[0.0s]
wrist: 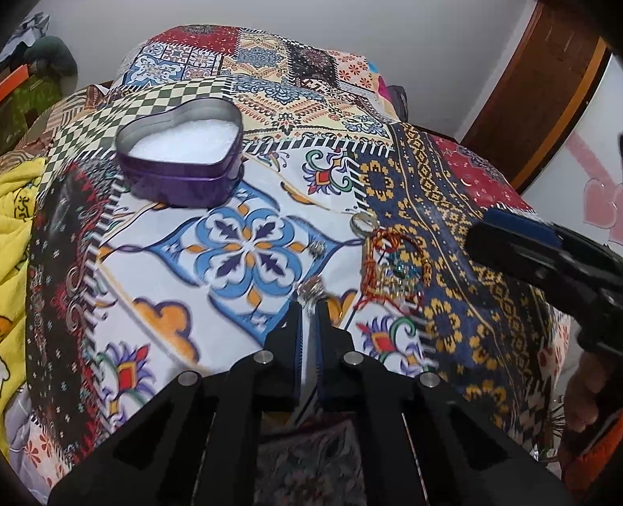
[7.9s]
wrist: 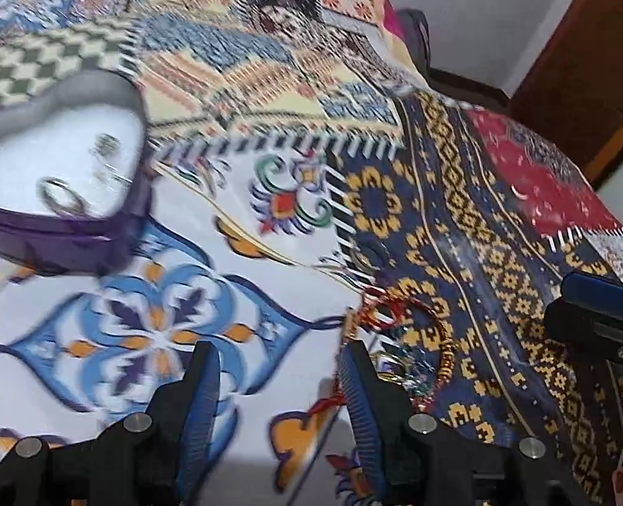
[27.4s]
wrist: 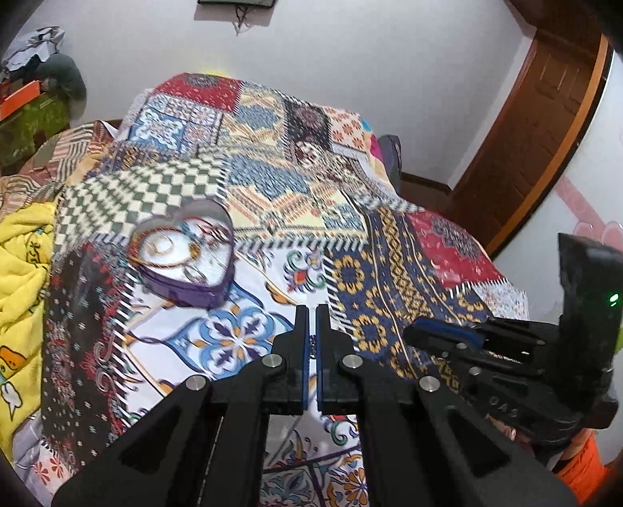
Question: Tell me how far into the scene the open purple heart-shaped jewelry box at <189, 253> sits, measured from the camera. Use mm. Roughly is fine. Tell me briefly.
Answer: Maybe 191 mm.

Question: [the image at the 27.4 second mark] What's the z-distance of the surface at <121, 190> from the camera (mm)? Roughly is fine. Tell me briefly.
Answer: Its depth is about 228 mm.

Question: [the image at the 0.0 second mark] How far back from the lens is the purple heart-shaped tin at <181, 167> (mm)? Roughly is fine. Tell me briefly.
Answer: Depth: 120 mm.

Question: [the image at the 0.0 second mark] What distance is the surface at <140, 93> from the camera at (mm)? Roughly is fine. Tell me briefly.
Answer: Close to 180 mm.

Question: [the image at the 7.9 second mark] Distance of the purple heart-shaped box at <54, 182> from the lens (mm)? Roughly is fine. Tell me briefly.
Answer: Looks like 121 mm.

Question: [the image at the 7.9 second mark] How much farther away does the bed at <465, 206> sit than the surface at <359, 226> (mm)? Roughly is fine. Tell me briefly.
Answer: By about 43 mm.

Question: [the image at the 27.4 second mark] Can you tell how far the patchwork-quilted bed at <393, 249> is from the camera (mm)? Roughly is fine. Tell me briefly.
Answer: About 308 mm.

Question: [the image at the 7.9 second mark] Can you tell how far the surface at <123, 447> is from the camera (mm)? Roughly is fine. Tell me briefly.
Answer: Close to 63 mm.

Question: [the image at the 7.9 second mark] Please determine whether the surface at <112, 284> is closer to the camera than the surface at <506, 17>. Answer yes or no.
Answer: yes

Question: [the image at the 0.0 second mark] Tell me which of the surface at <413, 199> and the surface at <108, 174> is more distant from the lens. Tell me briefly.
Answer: That's the surface at <413, 199>.

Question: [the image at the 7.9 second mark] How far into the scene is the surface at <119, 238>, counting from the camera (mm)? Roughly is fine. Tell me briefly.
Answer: About 131 mm.

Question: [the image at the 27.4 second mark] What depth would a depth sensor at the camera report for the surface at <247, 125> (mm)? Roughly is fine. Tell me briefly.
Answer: About 547 mm from the camera.

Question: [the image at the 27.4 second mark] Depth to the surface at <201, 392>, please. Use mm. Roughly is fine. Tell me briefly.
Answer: 61 mm from the camera.

